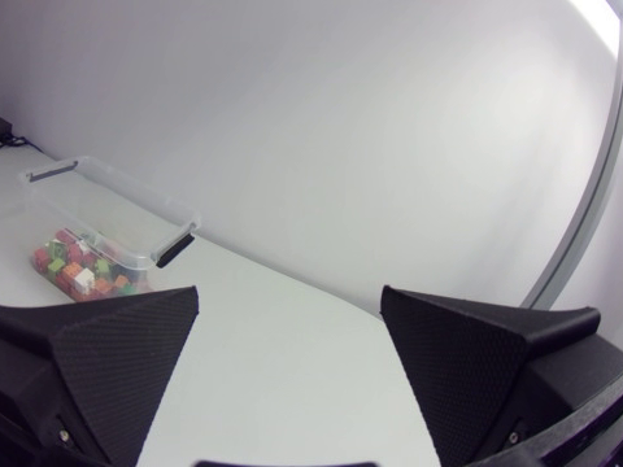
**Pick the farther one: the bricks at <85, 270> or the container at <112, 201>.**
The container

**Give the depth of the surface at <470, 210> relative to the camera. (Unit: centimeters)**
69.4 centimeters

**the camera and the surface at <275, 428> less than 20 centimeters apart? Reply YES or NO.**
NO

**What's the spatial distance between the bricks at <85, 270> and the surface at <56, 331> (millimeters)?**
393 millimeters

